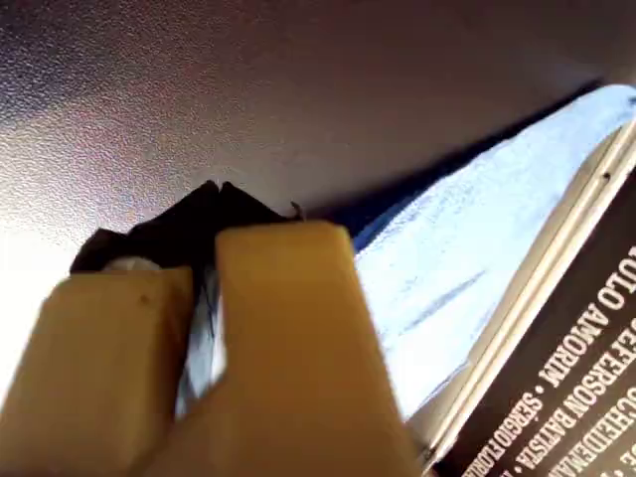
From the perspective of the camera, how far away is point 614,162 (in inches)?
17.76

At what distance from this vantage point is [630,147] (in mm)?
443

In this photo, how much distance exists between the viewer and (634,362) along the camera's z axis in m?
0.595

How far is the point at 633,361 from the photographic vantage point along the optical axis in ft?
1.956
